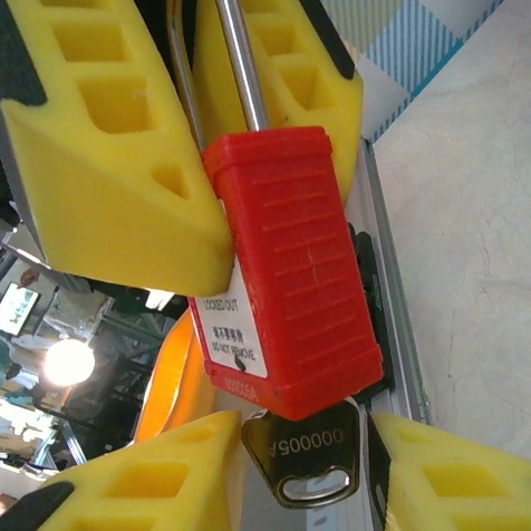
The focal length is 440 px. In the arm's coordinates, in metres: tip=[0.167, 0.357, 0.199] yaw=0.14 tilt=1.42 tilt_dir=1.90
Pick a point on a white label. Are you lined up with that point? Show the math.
White label: pixel (227, 317)
Where the gripper would land if it went straight down: (306, 434)
Offset right in the image ~ 0.014 m (as if seen from straight overhead; perspective puts the point's pixel left of the landing spot)
Offset up in the image ~ 0.007 m
Image right, in the arm's axes = (cos(yaw), sin(yaw)) = (cos(0.14), sin(0.14)) = (0.990, 0.140)
Image up, in the arm's axes = (-sin(yaw), cos(yaw)) = (-0.140, 0.990)
Move = offset right * image right + offset up * image up = 0.014 * (0.990, 0.140) + 0.007 * (-0.140, 0.990) = (0.013, 0.009) m
Target = tip + move = (0.167, 0.357) + (0.013, 0.009) = (0.180, 0.366) m
Distance to move = sqrt(0.013**2 + 0.009**2) = 0.016 m
Lined up (within 0.02 m)? 0.016 < 0.02, so yes
